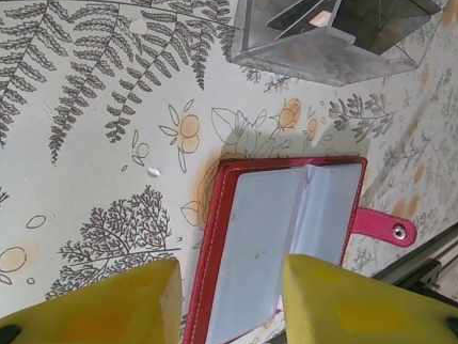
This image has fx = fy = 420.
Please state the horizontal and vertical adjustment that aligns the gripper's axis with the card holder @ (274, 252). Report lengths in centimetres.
right: 2.6 centimetres, down: 9.6 centimetres

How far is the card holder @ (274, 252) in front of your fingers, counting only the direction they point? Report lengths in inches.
about 4.4 inches

